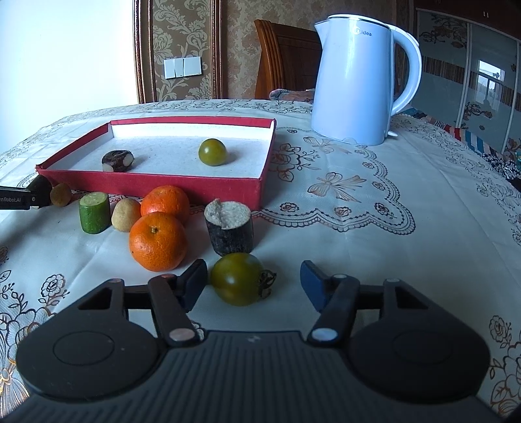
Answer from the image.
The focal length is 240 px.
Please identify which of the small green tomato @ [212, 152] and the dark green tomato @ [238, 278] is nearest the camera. The dark green tomato, I think.
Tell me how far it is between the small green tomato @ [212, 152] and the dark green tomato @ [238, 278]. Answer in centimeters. Somewhere around 18.3cm.
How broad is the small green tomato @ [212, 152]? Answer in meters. It measures about 0.035m.
